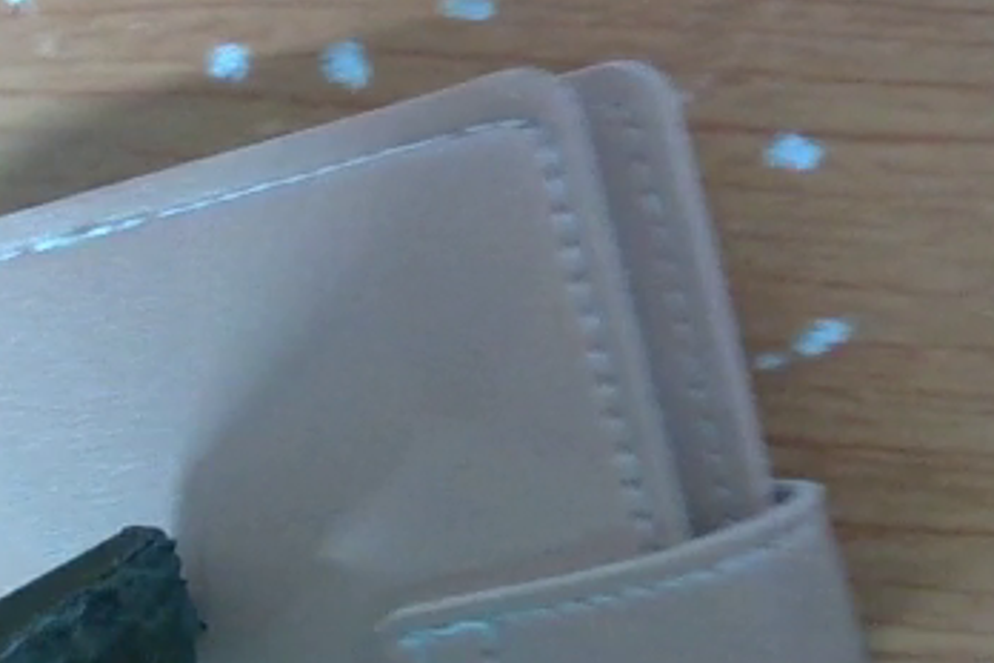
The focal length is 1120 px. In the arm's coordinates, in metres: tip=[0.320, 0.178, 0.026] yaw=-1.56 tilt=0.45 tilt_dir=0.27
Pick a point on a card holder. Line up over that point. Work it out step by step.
Card holder: pixel (407, 355)
Going straight down, the gripper lands at: (641, 595)
Error right in the picture ≈ -0.021 m
Error up in the picture ≈ 0.020 m
Picture right, in the arm's axes = (cos(yaw), sin(yaw)) = (cos(-1.56), sin(-1.56)) = (0.011, -1.000)
Picture up, in the arm's axes = (-sin(yaw), cos(yaw)) = (1.000, 0.011)
Move = error right * picture right + error up * picture up = -0.021 * (0.011, -1.000) + 0.020 * (1.000, 0.011) = (0.020, 0.021) m
Goal = tip + move = (0.320, 0.178) + (0.020, 0.021) = (0.340, 0.199) m
Distance to move = sqrt(0.020^2 + 0.021^2) = 0.029 m
Lined up already (within 0.02 m)? 0.029 >= 0.02, so no
